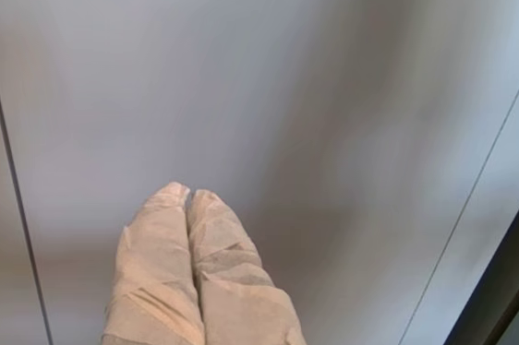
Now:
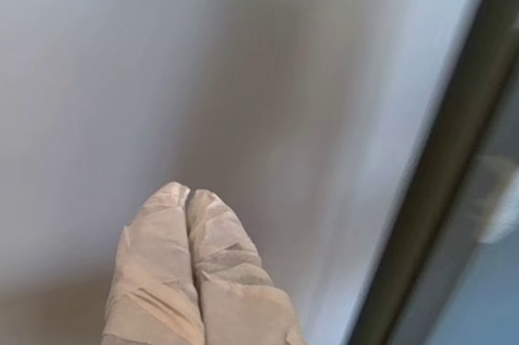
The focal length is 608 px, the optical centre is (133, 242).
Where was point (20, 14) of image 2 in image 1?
out of view
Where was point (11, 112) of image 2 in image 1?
[166, 49]
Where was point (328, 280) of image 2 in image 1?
[443, 267]
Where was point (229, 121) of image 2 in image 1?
[371, 82]
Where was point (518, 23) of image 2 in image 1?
out of view
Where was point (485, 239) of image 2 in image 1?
out of view
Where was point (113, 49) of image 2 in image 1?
out of view
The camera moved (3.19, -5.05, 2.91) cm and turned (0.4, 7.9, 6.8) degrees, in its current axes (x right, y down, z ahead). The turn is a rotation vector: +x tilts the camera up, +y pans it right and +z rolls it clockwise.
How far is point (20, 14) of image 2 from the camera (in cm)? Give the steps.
Same point in image 1: out of view, so can't triangulate
Depth ≈ 39.4 cm
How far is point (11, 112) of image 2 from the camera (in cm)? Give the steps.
Same point in image 1: (166, 49)
Lens distortion: small
With the camera's turn undone = (166, 49) rotated by (-0.4, -7.9, -6.8) degrees = (59, 55)
Disparity in y = 55 - 112 = -57 px
Pixels from centre = 55 - 242 = -187 px
Depth = (focal length * move down - pixels from centre * move ahead) / disparity = (608 * (-5.05) - (-187) * 2.91) / (-57) = (-3070.4 - (-544.17)) / (-57) = -2526.23 / (-57) = 44.3 cm
